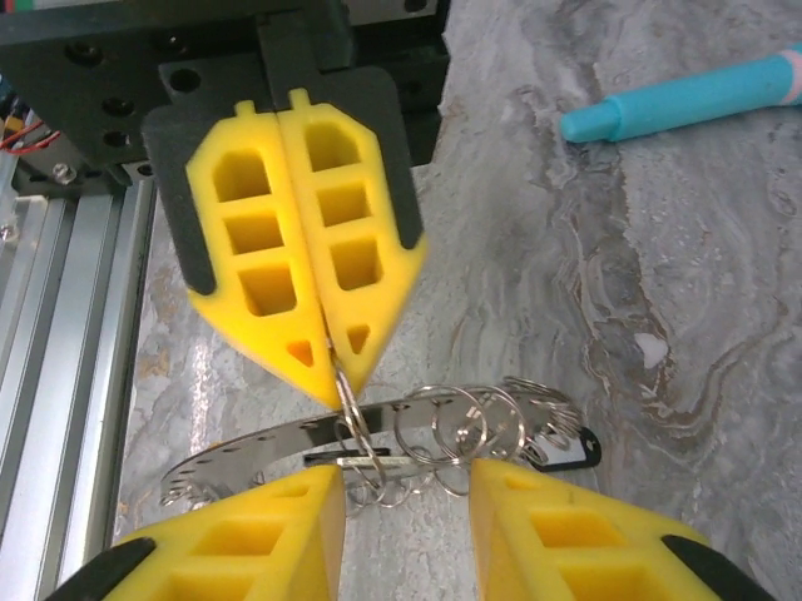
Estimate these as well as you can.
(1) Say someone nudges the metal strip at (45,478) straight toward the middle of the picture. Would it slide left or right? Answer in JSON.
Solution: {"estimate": "right"}
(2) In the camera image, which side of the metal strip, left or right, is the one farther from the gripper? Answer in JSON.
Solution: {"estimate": "left"}
